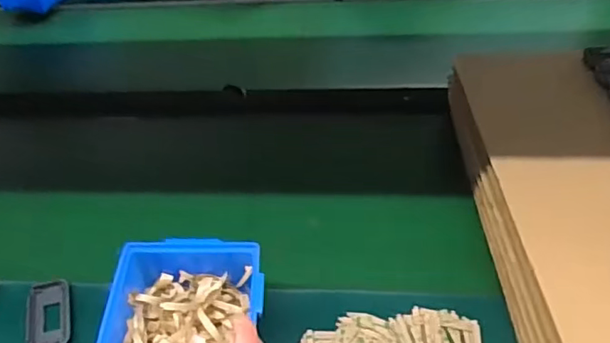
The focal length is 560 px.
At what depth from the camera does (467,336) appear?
19.27 inches

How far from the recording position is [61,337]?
18.47 inches

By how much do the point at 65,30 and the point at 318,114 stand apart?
1.592ft

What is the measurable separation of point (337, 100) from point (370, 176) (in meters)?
0.120

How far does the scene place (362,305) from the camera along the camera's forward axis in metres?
0.504

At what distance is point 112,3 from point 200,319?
753 millimetres

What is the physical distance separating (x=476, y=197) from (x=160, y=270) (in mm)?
333

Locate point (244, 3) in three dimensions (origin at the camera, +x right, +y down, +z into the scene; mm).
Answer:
(-109, -291, 993)

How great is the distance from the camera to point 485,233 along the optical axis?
1.935 feet

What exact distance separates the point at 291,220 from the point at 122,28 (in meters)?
0.564

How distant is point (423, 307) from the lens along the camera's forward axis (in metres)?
0.504

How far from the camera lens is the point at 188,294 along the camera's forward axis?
1.579 ft

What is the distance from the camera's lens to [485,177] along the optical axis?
22.81 inches

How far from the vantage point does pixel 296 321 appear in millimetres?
489

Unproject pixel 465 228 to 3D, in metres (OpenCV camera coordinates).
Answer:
(0.161, 0.059, 0.595)

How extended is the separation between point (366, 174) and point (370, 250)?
273 mm

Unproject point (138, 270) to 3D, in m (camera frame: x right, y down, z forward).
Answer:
(-0.148, 0.087, 0.480)

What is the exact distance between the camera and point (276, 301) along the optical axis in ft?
1.612
